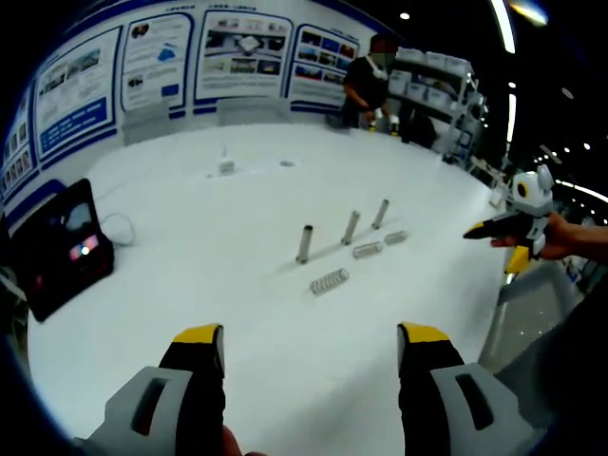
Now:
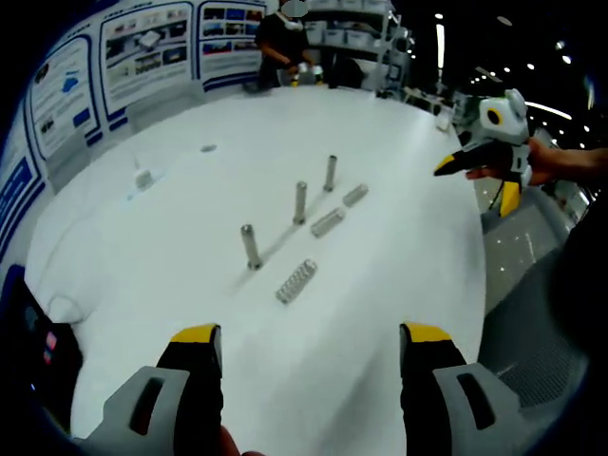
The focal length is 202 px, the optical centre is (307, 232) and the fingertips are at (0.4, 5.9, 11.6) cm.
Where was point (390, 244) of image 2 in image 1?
[412, 282]
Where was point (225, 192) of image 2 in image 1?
[293, 201]
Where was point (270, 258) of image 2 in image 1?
[313, 261]
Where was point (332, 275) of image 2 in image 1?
[357, 287]
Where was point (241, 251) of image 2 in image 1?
[296, 244]
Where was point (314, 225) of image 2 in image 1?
[356, 248]
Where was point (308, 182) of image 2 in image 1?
[361, 213]
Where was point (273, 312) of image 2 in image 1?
[303, 300]
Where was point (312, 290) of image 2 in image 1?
[339, 293]
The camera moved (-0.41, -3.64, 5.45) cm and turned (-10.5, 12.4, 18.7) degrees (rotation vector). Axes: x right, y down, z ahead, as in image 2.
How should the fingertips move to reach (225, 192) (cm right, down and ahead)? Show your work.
Match in image 1: (293, 201)
Lens distortion: too large to triangulate
Estimated depth ≈ 29.2 cm
Right of the camera ≈ -12.7 cm
Down from the camera ≈ -6.3 cm
From the fingertips = (right, down, depth) - fingertips = (-12.7, -6.3, 29.2) - (0.4, 5.9, 11.6) = (-13.1, -12.2, 17.6) cm
Is that point where the fingertips would close? no
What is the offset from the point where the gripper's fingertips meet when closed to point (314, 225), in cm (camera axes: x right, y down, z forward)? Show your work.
Match in image 1: (356, 248)
Lens distortion: small
Corrected for the turn = (356, 248) rotated by (10.5, -12.4, -18.7) degrees = (309, 202)
Parallax in y = 202 - 225 = -23 px
Pixels from centre = 202 - 232 = -30 px
Depth = (focal length × move down - pixels from centre × move ahead) / parallax = (202 × (-3.64) - (-30) × 5.45) / (-23) = (-735.28 - (-163.5)) / (-23) = -571.78 / (-23) = 24.9 cm
Right of the camera = (x - centre x) × depth / focal length = (314 - 307) × 24.9 / 202 = 0.9 cm
Down from the camera = (y - centre y) × depth / focal length = (225 - 232) × 24.9 / 202 = -0.9 cm
From the fingertips = (right, down, depth) - fingertips = (0.9, -0.9, 24.9) - (0.4, 5.9, 11.6) = (0.5, -6.8, 13.3) cm
Is that point where the fingertips would close? no
